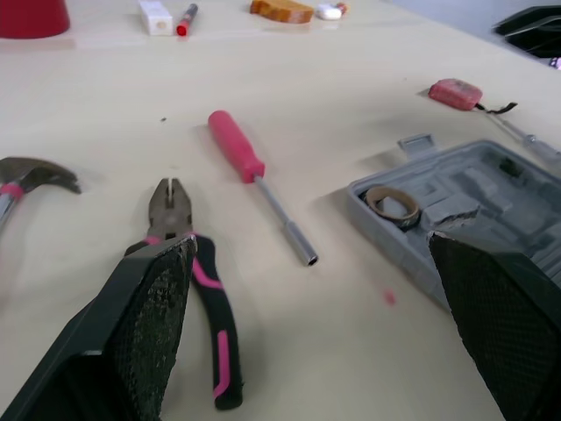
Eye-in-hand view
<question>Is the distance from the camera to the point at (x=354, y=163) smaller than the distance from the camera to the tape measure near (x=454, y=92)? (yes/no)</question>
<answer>yes</answer>
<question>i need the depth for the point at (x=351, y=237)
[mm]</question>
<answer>243 mm</answer>
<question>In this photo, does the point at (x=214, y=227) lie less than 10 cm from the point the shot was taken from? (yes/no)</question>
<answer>no</answer>
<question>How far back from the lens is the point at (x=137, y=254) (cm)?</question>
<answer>8 cm</answer>
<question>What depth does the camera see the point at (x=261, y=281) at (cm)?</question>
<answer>21 cm</answer>
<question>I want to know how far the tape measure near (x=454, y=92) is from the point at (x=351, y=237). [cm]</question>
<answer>31 cm</answer>
